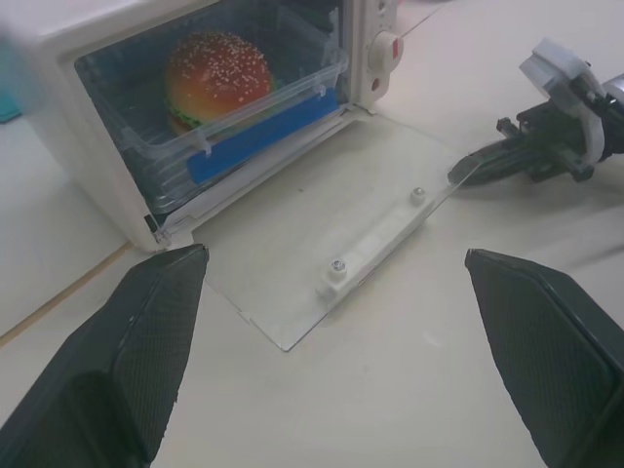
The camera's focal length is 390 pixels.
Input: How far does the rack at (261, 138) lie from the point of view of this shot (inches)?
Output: 11.9
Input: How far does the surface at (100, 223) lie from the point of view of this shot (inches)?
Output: 13.9
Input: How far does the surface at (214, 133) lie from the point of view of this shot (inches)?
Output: 10.6
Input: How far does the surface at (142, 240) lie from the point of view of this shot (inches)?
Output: 11.1
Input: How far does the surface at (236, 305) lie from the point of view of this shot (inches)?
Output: 11.4
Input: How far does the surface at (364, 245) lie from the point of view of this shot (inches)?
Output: 12.4
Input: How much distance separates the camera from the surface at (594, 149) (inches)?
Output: 12.0
